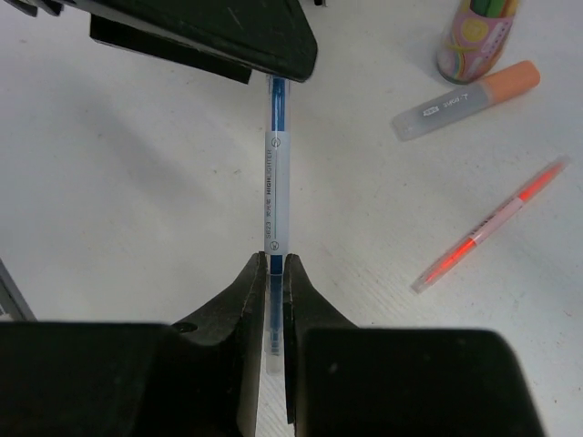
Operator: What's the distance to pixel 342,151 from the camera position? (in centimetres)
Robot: 30 centimetres.
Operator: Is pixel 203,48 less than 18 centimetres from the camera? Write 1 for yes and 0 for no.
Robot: 1
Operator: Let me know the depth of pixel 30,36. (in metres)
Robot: 0.39 metres.
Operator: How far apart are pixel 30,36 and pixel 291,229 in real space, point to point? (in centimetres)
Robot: 37 centimetres.
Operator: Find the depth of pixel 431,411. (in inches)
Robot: 1 inch.
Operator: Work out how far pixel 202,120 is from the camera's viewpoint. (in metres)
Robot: 0.33 metres.
